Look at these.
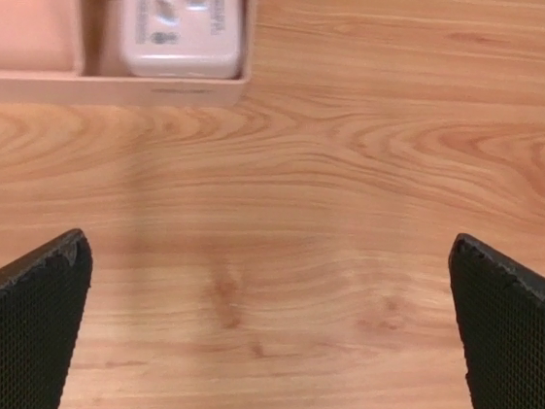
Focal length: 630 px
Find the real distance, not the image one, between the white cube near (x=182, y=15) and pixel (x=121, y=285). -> About 14.1 centimeters
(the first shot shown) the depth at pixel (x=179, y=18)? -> About 29.1 centimeters
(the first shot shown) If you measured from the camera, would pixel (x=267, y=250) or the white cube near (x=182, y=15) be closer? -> The white cube near (x=182, y=15)
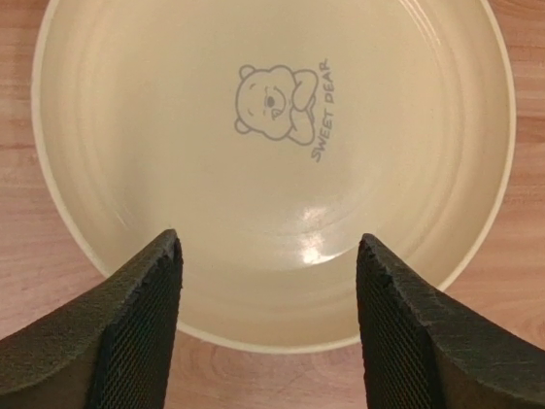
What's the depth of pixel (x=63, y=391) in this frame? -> About 6.5 centimeters
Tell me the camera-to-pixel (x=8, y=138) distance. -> About 24.9 centimeters
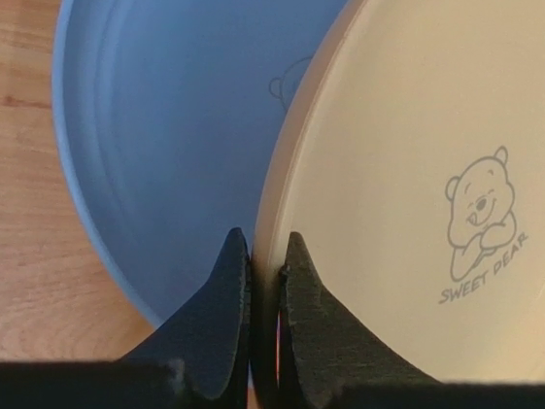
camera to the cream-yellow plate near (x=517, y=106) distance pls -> About 17.6 centimeters
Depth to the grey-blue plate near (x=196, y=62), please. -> About 22.6 centimeters
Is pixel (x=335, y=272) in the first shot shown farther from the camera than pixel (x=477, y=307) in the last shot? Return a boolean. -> True
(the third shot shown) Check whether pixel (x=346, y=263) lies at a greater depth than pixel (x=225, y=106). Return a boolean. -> False
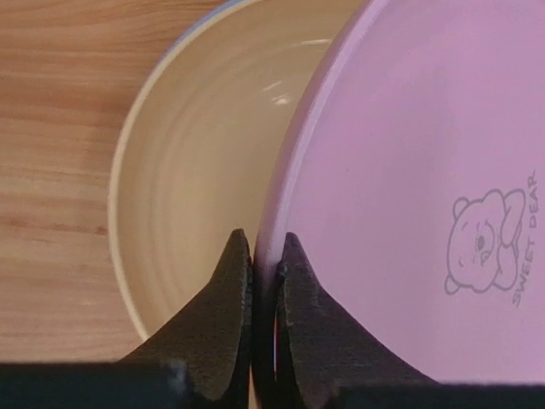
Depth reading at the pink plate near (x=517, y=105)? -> About 18.3 centimeters
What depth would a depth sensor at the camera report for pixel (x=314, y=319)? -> About 9.4 centimeters
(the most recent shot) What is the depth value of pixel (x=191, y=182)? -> About 29.2 centimeters
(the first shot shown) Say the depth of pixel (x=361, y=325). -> About 34.9 centimeters
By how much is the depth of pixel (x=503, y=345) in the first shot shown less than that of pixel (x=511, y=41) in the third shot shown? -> 5.3 centimeters
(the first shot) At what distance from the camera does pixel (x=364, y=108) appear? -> About 36.7 centimeters
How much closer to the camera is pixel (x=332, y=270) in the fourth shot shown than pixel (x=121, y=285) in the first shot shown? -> 17.4 centimeters
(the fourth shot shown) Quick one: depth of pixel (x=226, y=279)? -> About 11.1 centimeters
